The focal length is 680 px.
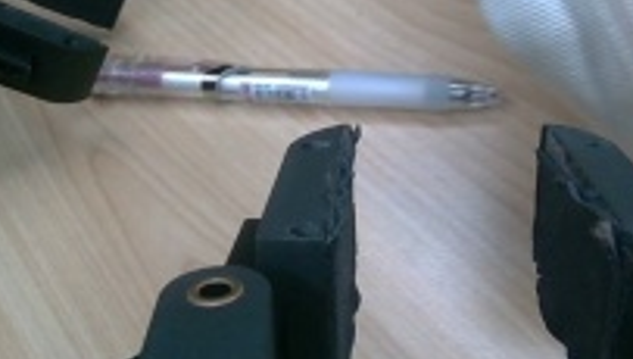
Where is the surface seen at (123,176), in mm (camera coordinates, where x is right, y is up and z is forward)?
(-60, 1, 223)

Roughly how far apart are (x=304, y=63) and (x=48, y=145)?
0.090 meters

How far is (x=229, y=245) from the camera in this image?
20.0 centimetres

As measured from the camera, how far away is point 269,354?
0.062 meters

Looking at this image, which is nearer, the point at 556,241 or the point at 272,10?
the point at 556,241

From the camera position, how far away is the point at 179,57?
0.248 meters

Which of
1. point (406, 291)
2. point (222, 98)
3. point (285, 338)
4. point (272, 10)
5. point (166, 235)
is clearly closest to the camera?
point (285, 338)

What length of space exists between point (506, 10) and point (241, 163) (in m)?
0.116

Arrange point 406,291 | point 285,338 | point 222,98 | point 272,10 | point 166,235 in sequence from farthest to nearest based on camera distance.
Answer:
point 272,10
point 222,98
point 166,235
point 406,291
point 285,338

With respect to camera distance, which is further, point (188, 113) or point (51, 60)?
point (188, 113)

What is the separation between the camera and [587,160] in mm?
88

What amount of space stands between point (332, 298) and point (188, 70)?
16.9 cm

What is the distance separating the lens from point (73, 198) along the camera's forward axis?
0.732 feet

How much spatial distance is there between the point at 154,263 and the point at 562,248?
14.0cm

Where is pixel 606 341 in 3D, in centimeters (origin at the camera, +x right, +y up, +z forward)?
(3.3, -1.9, 7.5)

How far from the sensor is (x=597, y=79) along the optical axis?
116 millimetres

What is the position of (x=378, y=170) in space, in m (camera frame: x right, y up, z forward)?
(0.019, 0.003, 0.203)

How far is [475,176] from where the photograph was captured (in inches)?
7.65

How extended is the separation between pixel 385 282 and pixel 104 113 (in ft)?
0.389

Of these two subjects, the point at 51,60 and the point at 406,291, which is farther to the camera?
the point at 51,60

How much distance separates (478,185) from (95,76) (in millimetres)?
125

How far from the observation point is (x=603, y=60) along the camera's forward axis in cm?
11.3

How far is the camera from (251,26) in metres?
0.250
